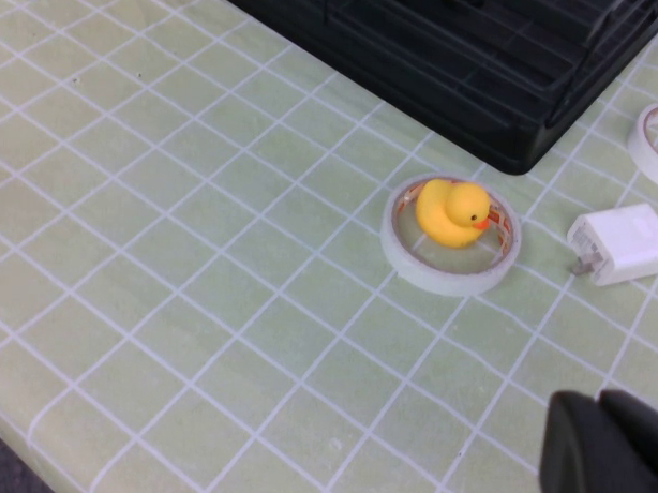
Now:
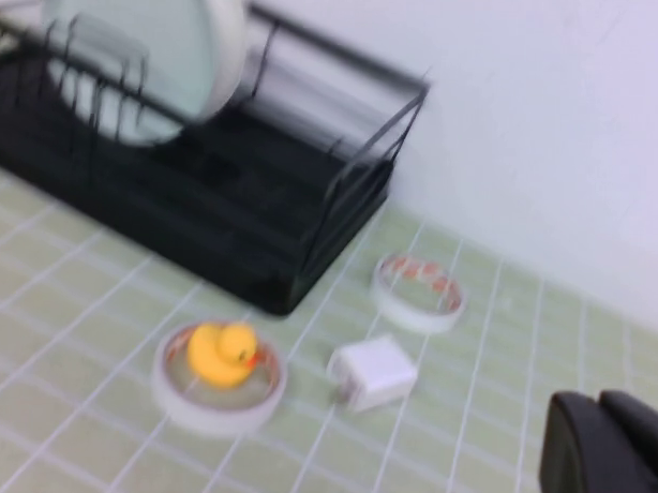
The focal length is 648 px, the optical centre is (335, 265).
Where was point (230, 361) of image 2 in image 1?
[460, 222]
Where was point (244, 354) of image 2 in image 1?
[475, 216]
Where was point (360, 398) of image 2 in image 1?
[605, 271]
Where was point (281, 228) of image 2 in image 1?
[528, 69]
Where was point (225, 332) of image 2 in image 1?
[455, 192]
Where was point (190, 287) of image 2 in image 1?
[422, 135]
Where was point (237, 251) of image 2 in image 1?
[476, 96]
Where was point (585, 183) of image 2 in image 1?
out of view
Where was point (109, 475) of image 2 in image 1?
[340, 321]
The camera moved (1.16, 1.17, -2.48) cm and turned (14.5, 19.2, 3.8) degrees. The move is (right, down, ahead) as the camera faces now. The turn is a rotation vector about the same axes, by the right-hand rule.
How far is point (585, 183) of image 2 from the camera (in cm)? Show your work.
Same point in image 1: out of view, so can't triangulate
Estimated depth ≈ 62.5 cm
